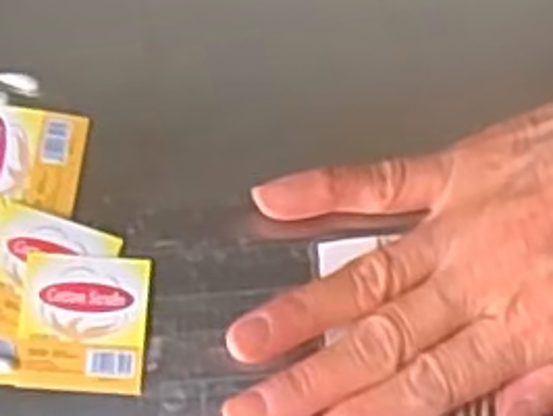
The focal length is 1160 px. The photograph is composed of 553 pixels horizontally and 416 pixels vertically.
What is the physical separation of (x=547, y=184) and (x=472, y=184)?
0.023 m

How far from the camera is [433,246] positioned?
35.0cm

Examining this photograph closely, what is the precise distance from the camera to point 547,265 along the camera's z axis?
1.084 feet

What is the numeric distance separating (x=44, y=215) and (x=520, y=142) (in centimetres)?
15.1

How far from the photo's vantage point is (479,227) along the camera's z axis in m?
0.343

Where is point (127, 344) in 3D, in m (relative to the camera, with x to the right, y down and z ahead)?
(-0.047, 0.043, 0.361)

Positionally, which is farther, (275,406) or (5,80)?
(5,80)

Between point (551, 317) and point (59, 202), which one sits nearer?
point (551, 317)

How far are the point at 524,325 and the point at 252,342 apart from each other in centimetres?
7.9

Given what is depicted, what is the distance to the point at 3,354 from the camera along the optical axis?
35.9 cm

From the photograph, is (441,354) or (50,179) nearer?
(441,354)

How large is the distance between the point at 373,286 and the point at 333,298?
0.041 feet

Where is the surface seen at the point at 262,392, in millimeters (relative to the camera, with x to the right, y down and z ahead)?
(-4, 55, 342)

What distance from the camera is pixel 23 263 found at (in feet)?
1.196

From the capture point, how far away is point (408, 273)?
34.9 centimetres

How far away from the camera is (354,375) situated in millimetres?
342

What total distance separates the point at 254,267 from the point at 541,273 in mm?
93

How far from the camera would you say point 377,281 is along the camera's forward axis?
349mm

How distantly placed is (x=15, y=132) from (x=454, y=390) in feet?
0.534

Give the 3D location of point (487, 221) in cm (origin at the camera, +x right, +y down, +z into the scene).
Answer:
(6.2, 0.4, 34.2)

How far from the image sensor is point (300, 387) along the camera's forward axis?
342mm
